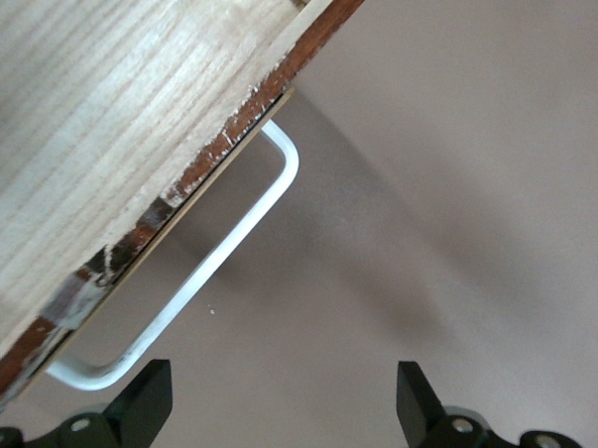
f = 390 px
The straight-line distance between the gripper tips and the white handle at pixel (72, 371) is 10.6 cm.
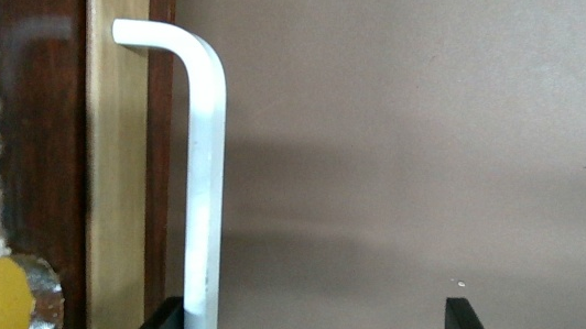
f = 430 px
The straight-line distance between the gripper tips and the white handle at pixel (145, 33) is 11.9 cm.
